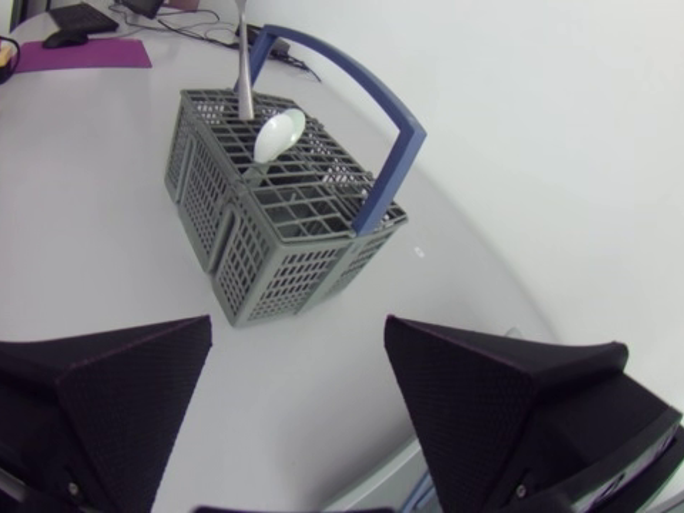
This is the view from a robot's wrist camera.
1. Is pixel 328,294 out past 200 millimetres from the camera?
yes
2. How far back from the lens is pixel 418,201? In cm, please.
64.1 centimetres
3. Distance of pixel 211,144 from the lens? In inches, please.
9.2 inches
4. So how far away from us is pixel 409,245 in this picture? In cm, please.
50.6 centimetres
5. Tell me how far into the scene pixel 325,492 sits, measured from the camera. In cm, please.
20.8 centimetres
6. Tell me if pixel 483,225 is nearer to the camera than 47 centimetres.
no
